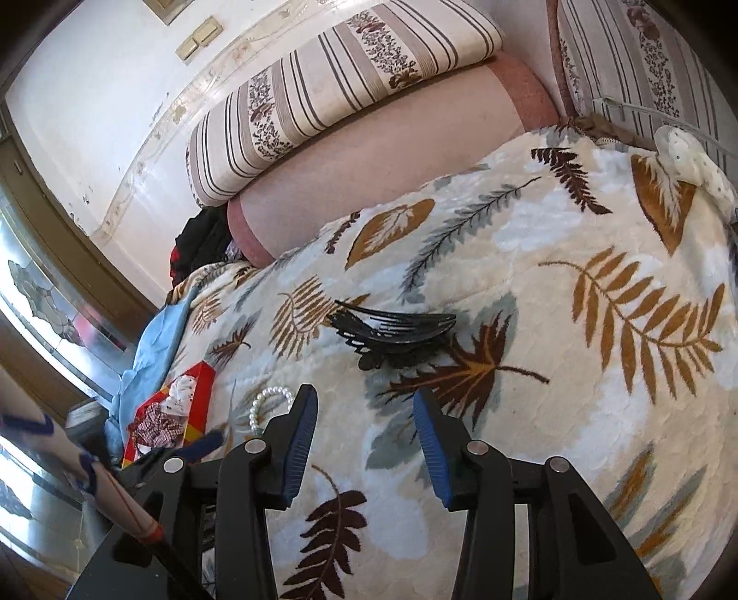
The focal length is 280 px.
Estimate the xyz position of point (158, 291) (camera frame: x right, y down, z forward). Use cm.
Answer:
(-106.0, -13.8, 117.2)

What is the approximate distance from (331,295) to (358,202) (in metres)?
0.263

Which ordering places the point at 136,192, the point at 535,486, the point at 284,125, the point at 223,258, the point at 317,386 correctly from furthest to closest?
1. the point at 136,192
2. the point at 223,258
3. the point at 284,125
4. the point at 317,386
5. the point at 535,486

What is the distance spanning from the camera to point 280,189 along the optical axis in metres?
0.539

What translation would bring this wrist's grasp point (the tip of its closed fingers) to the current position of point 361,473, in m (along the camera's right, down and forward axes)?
(-0.003, 0.080, 0.061)

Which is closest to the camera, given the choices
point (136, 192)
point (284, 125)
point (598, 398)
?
point (598, 398)

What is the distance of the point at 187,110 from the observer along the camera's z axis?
58.6 cm

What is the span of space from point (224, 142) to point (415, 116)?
0.401 m

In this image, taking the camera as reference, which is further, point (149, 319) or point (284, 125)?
point (149, 319)

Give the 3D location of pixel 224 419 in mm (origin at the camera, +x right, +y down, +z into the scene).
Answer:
(-183, 132, 321)

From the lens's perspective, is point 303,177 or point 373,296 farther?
point 303,177

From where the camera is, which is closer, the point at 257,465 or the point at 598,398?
the point at 257,465

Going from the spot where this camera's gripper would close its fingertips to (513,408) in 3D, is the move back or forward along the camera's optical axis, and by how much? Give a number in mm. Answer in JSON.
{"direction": "forward", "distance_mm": 35}

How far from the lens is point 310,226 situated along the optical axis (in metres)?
0.578

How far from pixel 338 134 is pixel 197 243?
58.3cm

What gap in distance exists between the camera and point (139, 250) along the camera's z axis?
1.008m

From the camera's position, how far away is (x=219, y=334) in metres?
0.496

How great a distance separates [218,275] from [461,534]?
76.0cm

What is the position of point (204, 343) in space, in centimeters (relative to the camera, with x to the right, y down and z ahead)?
(-32.9, 5.1, 51.3)

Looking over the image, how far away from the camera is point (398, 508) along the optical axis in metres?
0.158

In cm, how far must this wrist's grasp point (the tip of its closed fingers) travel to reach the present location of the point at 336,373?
15.0

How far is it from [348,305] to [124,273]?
53.75 inches

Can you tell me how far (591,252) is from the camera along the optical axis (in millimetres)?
188

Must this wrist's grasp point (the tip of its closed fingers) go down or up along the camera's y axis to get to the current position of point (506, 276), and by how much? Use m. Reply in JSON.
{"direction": "up", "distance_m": 0.075}

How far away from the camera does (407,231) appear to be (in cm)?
37.3

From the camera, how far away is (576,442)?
0.122 meters

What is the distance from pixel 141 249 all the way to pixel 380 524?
1.440 metres
